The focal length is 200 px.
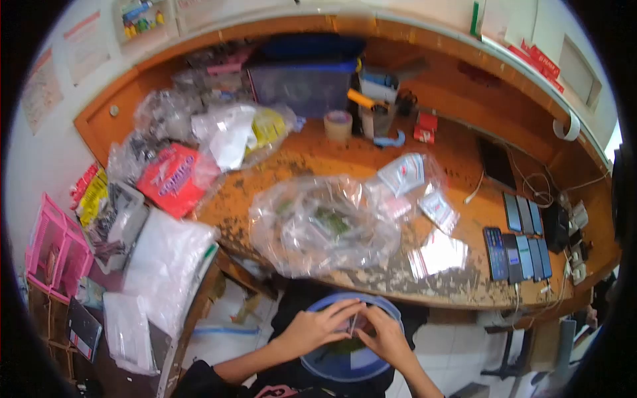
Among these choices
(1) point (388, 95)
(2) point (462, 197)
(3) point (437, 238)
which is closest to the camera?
(3) point (437, 238)

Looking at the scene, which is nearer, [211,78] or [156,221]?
[156,221]

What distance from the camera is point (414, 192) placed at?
0.507 meters

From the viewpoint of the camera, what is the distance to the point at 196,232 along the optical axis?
45.2 centimetres

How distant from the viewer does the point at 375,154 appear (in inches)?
25.19

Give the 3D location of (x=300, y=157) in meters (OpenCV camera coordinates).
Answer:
(-0.055, -0.121, 0.632)

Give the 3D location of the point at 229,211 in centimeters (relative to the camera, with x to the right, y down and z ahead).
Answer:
(-24.8, 4.3, 53.4)

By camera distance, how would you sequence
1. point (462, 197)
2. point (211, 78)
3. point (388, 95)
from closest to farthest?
point (462, 197) < point (388, 95) < point (211, 78)

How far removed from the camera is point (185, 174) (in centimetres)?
61.0

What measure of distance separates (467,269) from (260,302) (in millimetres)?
1085

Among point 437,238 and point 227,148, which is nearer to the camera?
point 437,238

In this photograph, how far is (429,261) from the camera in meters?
0.425

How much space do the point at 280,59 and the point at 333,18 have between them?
0.363m

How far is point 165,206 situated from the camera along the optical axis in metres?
0.504

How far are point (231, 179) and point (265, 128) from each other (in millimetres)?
203

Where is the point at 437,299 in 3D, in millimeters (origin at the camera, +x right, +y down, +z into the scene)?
(285, 244, 377)

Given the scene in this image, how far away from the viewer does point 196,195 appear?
0.525 m

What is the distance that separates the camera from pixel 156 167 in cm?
58.8

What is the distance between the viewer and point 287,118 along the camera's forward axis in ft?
1.957

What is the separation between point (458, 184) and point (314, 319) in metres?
0.599

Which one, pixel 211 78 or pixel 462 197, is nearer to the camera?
pixel 462 197

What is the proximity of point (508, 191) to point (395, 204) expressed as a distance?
1.746 feet

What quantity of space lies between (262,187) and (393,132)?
1.643 feet
